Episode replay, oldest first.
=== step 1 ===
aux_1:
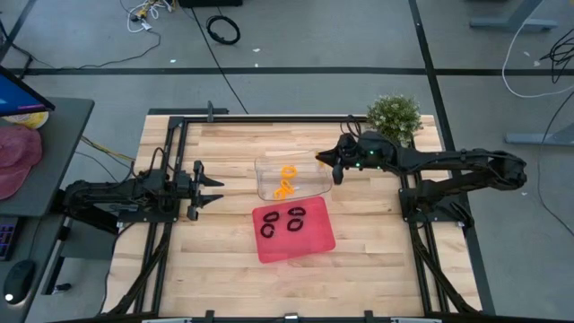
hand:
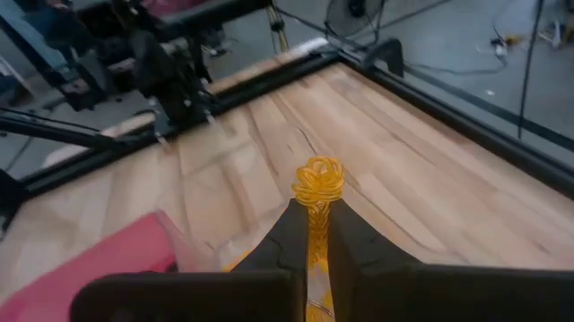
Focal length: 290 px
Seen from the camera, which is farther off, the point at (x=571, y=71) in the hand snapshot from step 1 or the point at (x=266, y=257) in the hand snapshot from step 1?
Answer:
the point at (x=571, y=71) in the hand snapshot from step 1
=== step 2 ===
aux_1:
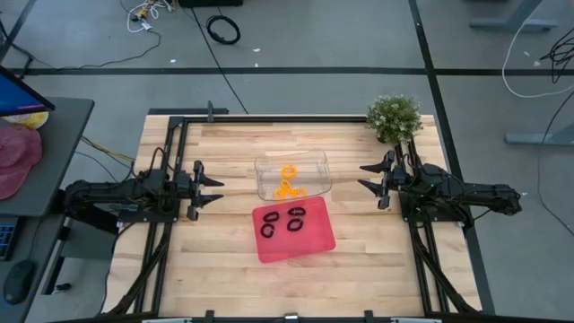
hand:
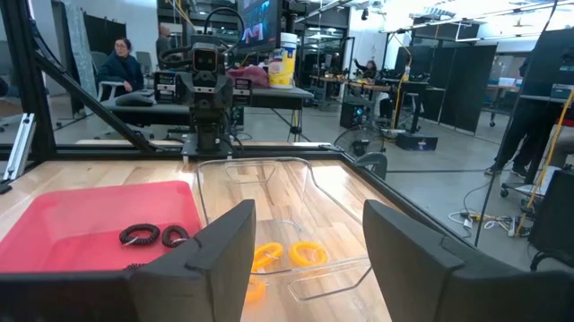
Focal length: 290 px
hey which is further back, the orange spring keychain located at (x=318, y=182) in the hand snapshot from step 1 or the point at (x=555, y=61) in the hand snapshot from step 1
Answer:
the point at (x=555, y=61) in the hand snapshot from step 1
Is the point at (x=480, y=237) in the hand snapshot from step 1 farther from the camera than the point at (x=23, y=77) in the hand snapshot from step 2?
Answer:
nope
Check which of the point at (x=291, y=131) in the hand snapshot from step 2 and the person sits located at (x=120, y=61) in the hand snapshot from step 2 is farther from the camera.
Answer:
the person sits located at (x=120, y=61) in the hand snapshot from step 2
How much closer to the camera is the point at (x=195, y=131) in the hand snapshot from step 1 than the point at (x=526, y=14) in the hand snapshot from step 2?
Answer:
379.1 centimeters
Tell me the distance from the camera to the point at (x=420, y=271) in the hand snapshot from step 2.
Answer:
7.1 centimeters
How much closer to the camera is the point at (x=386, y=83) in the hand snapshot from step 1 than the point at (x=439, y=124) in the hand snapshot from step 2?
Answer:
510.0 centimeters
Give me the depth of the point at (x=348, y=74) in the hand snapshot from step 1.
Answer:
59.4 centimeters
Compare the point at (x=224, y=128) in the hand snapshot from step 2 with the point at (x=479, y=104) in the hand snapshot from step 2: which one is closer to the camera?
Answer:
the point at (x=224, y=128) in the hand snapshot from step 2
